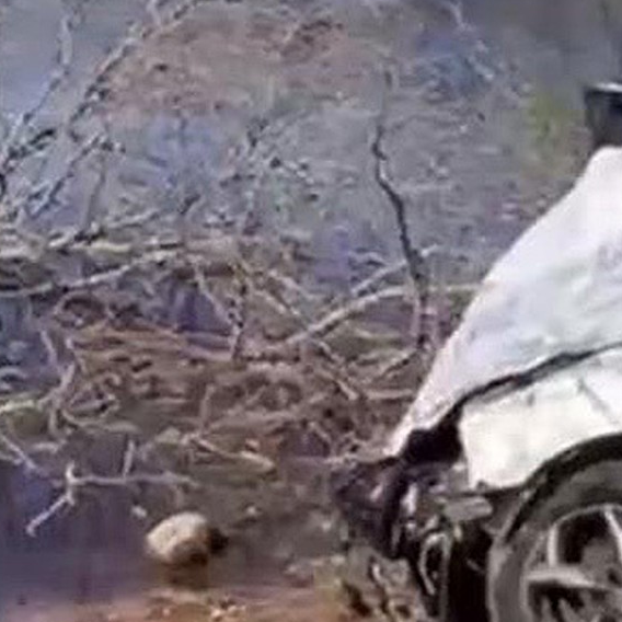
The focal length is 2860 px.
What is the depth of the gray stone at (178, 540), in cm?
1205.5
